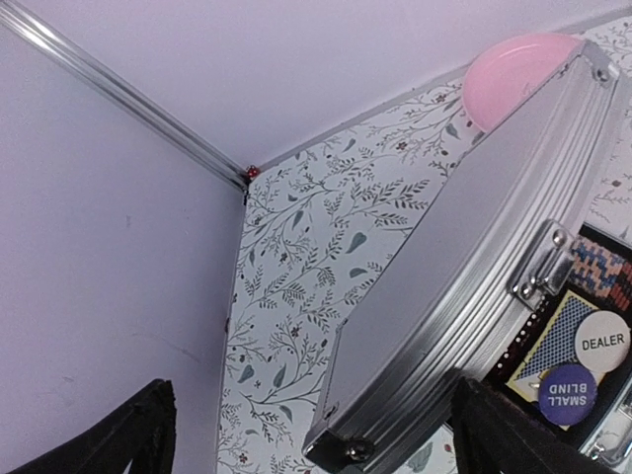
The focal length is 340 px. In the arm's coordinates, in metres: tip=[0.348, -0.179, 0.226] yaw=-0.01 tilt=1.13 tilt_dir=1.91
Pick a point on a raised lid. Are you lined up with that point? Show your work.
Raised lid: at (463, 247)
Spot straight below the gripper: (331, 404)
Offset right in the picture ≈ 0.051 m
Offset up in the picture ≈ 0.045 m
Picture right, in the arm's axes = (cos(yaw), sin(yaw)) = (cos(-0.01), sin(-0.01)) = (1.000, -0.010)
Picture up, in the arm's axes = (-sin(yaw), cos(yaw)) = (0.010, 1.000)
Move = offset right × picture right + offset up × picture up = 0.051 × (1.000, -0.010) + 0.045 × (0.010, 1.000) = (0.051, 0.044) m
Target = tip + move = (0.348, -0.179) + (0.051, 0.044) = (0.399, -0.135) m
Length of the move = √(0.051² + 0.044²) = 0.067 m
Lined up (within 0.02 m)? 0.067 ≥ 0.02, so no
